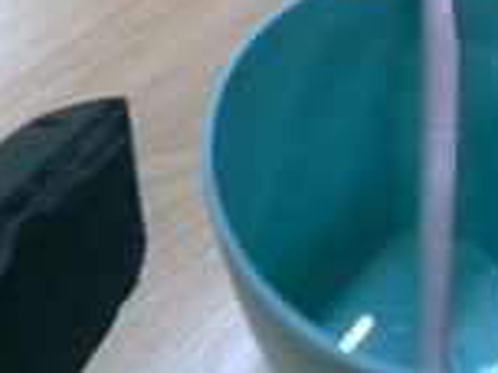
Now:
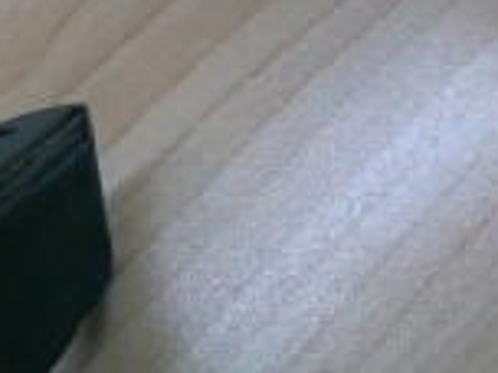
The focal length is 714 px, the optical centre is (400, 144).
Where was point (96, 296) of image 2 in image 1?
on the gripper
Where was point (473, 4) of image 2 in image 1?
out of view
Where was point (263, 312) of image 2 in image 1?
out of view
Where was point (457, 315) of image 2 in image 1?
out of view
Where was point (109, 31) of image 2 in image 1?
out of view
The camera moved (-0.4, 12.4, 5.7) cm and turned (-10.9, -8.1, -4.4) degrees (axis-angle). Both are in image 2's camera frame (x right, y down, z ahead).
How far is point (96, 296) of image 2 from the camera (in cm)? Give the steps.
In image 1: it moves with the camera, so can't triangulate
Depth by eye ≈ 9.3 cm
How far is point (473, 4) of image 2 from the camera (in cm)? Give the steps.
In image 1: out of view, so can't triangulate
Depth by eye ≈ 11.6 cm
